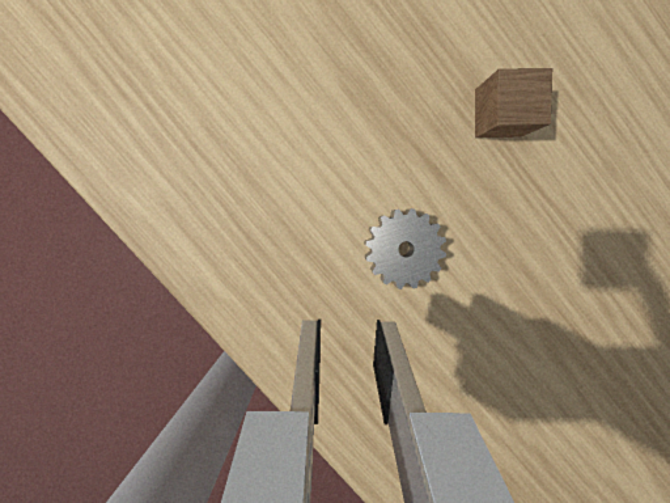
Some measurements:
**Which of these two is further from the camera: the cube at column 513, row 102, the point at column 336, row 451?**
The point at column 336, row 451

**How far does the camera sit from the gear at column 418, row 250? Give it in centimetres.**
24.0 cm

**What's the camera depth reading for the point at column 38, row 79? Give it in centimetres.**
23.7 cm

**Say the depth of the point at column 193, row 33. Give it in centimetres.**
23.7 cm

